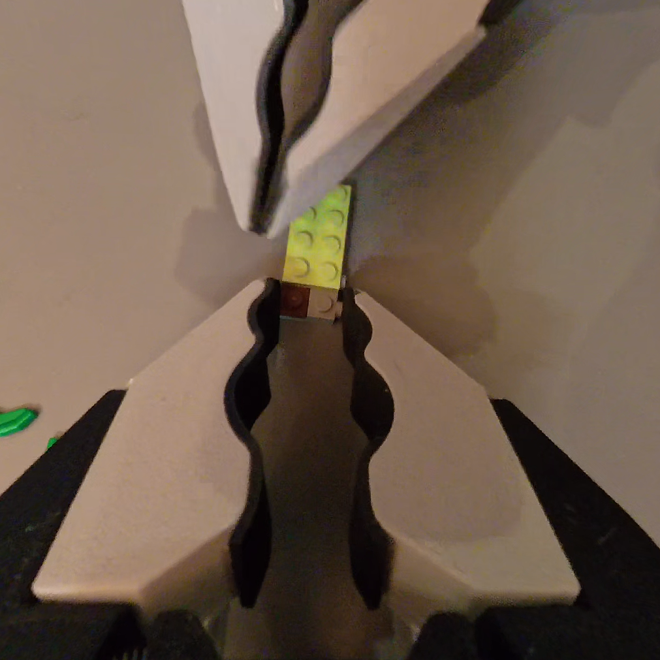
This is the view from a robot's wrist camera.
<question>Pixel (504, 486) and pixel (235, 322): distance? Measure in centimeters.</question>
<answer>6.5 cm.</answer>
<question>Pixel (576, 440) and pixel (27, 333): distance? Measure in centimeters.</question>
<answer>15.8 cm.</answer>
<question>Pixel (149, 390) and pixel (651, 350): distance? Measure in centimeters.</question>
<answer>14.9 cm.</answer>
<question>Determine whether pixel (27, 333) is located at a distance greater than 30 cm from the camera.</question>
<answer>No.</answer>
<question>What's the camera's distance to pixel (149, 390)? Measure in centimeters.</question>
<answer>9.5 cm.</answer>
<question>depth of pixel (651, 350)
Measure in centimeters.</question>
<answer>16.4 cm.</answer>
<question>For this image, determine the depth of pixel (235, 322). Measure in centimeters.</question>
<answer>11.5 cm.</answer>
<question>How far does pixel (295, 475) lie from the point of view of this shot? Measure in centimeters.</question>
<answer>14.1 cm.</answer>
